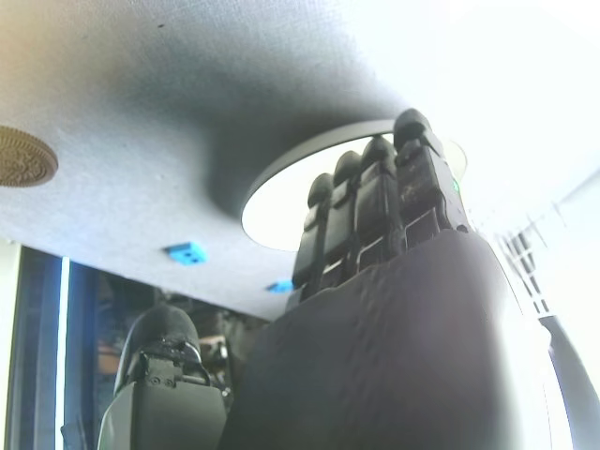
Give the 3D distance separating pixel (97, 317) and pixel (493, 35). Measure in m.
0.665

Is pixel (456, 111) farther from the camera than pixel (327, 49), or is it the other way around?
pixel (456, 111)

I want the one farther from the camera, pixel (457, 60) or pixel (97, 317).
pixel (97, 317)

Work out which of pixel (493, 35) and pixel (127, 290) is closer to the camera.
pixel (493, 35)

